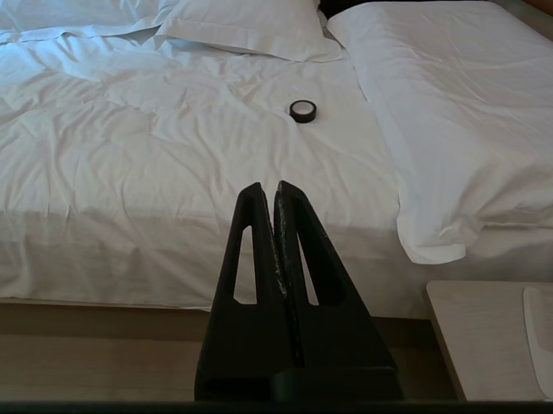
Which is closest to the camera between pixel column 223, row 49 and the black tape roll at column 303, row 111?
black tape roll at column 303, row 111
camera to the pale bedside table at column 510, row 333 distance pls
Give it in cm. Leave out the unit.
53.9
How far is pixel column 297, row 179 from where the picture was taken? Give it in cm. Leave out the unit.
63.7
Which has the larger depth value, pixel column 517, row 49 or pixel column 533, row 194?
pixel column 517, row 49
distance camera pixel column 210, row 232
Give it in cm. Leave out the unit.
59.9
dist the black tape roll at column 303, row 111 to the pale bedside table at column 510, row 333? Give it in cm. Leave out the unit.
52.2
